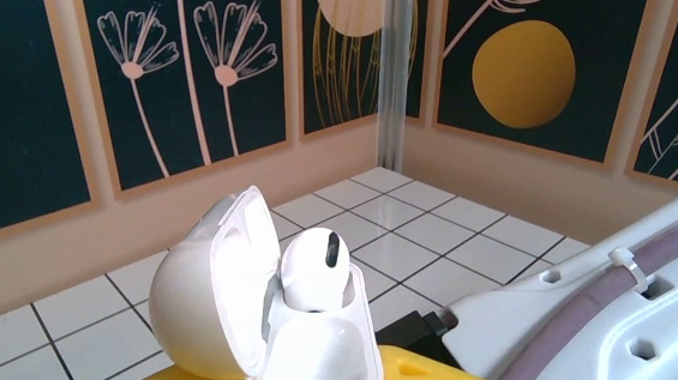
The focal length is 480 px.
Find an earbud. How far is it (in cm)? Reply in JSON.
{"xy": [315, 260], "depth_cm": 10.1}
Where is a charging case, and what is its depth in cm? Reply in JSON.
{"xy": [310, 367], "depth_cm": 8.0}
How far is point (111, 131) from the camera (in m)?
0.642
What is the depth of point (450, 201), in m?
0.875
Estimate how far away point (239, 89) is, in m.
0.758
